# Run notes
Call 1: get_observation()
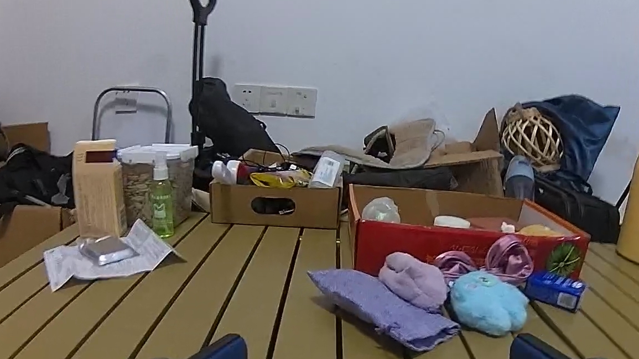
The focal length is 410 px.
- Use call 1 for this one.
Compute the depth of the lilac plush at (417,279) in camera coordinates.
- It's about 39.0cm away.
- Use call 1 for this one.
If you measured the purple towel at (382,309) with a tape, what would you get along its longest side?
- Somewhere around 14.6cm.
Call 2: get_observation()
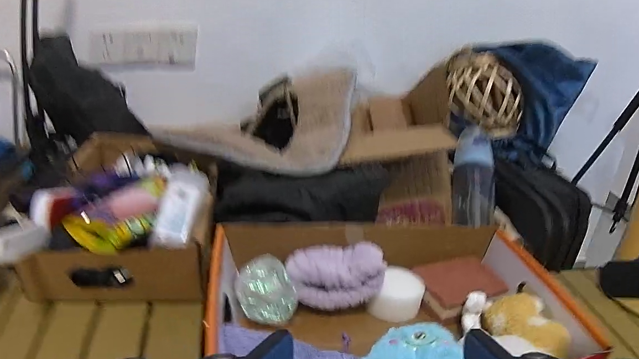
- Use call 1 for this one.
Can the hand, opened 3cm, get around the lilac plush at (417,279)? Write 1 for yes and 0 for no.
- 0
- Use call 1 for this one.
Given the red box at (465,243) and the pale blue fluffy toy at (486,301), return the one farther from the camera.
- The red box, by depth.
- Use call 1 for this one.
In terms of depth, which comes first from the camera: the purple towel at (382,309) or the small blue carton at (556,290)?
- The purple towel is nearer the lens.
